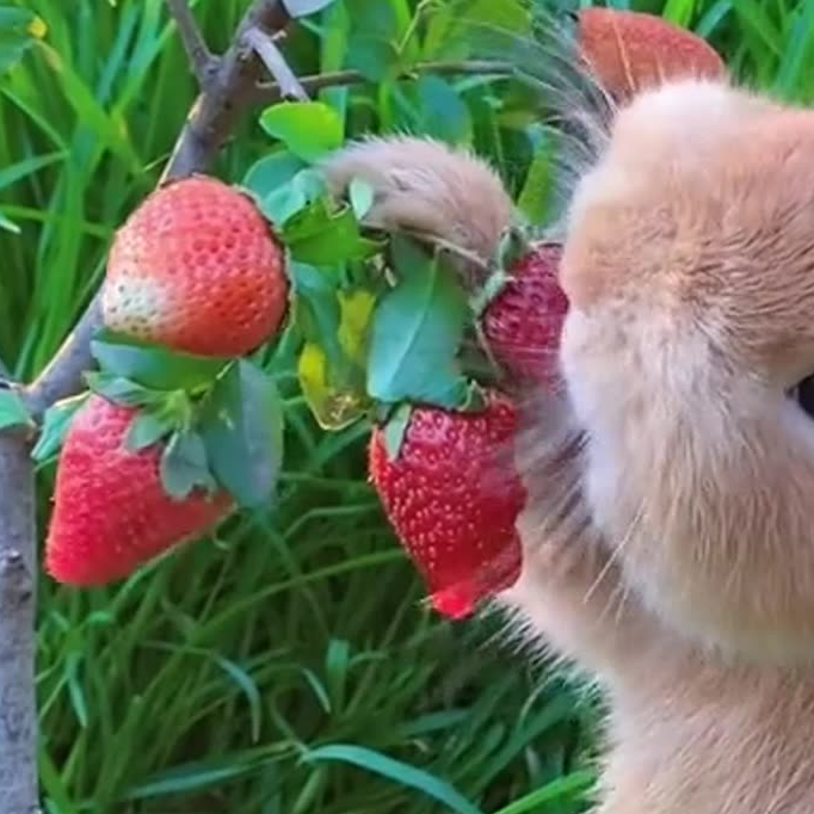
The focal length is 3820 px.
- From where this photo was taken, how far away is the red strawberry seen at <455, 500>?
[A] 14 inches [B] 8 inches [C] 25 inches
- C
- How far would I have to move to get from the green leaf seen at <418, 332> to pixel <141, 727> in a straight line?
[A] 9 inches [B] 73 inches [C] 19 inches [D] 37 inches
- A
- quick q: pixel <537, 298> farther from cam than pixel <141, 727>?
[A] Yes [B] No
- B
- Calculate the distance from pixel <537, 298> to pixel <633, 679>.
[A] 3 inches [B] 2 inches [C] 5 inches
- A
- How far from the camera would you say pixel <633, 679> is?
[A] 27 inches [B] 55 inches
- A
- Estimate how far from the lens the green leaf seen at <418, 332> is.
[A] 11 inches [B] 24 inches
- B
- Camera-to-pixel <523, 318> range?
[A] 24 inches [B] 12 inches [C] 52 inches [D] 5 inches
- A
